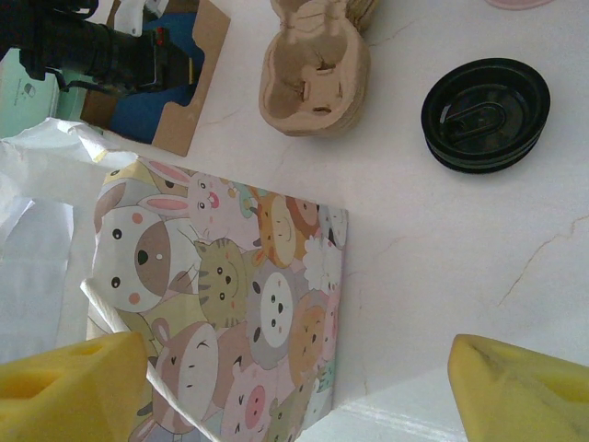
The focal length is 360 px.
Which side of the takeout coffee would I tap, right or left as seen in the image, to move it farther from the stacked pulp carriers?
Left
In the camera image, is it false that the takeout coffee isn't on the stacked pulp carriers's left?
No
